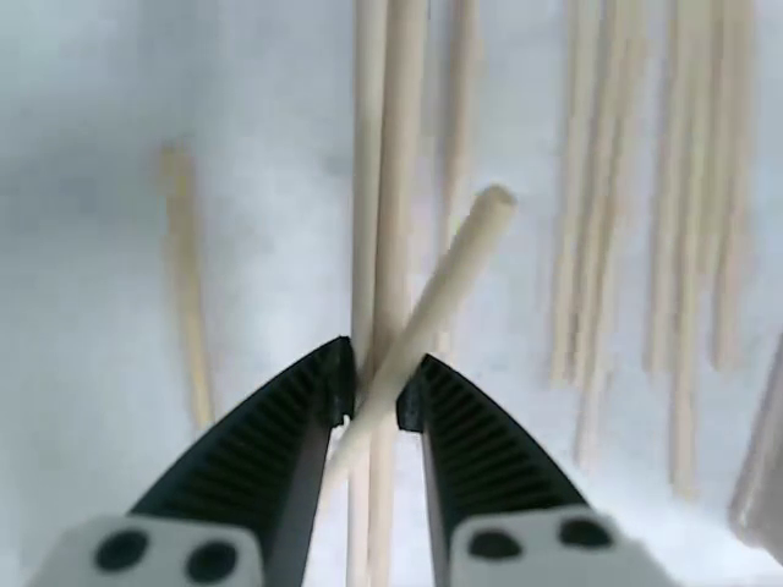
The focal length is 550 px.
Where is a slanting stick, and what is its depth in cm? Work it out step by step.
Position in the image: (178, 182)
Endpoints: (174, 146), (197, 425)
Apparent span = √((197 − 174)² + (425 − 146)²) = 280 px
Real span ≈ 8.8 cm
Distance = focal length × real span ÷ apparent span = 550 × 8.8 ÷ 280 = 17.3 cm
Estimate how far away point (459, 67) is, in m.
0.160
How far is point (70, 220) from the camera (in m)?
0.160
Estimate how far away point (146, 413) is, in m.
0.178
